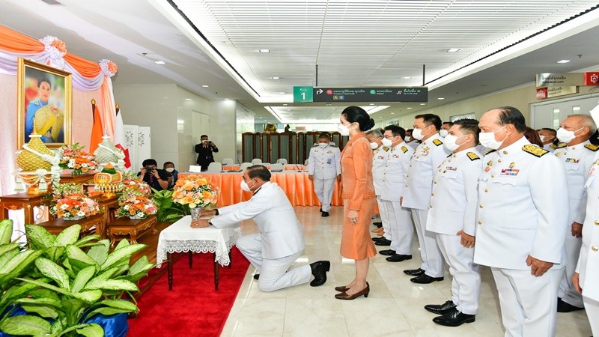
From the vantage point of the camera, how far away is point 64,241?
1776mm

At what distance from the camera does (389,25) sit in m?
6.31

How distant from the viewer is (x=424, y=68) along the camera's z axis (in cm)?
984

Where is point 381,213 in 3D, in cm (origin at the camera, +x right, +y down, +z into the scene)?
(121, 67, 609)

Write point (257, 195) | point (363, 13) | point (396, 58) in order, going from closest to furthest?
point (257, 195)
point (363, 13)
point (396, 58)

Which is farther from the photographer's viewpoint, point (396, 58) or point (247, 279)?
point (396, 58)

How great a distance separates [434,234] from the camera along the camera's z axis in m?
4.06

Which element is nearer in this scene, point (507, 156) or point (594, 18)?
point (507, 156)

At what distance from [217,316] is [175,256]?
1540mm

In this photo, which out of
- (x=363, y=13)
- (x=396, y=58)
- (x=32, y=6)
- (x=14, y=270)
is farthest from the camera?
(x=396, y=58)

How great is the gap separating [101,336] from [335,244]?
4.57 m

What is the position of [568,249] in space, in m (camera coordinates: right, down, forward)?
(2.22, 0.67, 3.39)

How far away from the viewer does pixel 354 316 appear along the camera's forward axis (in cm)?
334

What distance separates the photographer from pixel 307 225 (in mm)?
7031

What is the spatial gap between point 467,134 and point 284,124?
35.9 metres

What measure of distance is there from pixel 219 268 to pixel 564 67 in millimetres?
7849

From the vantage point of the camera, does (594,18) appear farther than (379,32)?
No

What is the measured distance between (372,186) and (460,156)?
2.45 feet

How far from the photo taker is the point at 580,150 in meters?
3.56

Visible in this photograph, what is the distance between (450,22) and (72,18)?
5188 mm

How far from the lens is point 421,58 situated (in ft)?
28.7

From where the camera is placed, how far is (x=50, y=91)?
5.55m

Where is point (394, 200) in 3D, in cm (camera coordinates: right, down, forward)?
(118, 40, 512)
